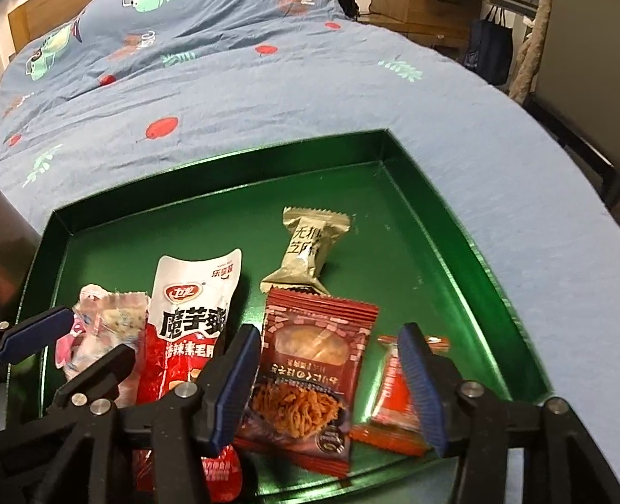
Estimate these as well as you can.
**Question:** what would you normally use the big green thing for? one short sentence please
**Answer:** it's normally used for holding or carrying things.

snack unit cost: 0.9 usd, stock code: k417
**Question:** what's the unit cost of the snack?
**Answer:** 0.9 usd

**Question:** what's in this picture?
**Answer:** a robot gripper is reaching over a shiny tray of packaged snacks sitting on a blue patterned bedspread.

**Question:** Do you think point (437, 67) or the tan pack at (310, 248) is closer to the camera?
**Answer:** Closer: the tan pack at (310, 248)

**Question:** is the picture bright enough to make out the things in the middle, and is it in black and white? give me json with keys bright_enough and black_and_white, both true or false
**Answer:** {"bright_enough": true, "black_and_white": false}

